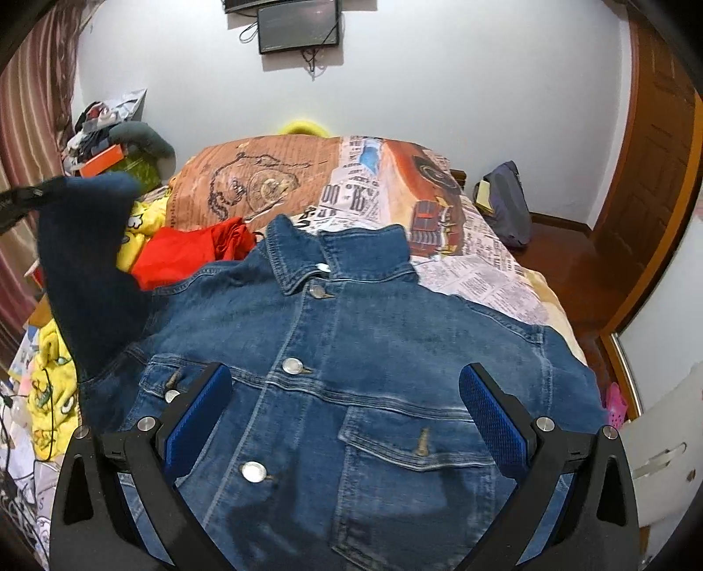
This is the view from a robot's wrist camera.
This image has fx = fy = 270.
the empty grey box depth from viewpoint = Empty grey box not found.
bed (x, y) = (483, 272)
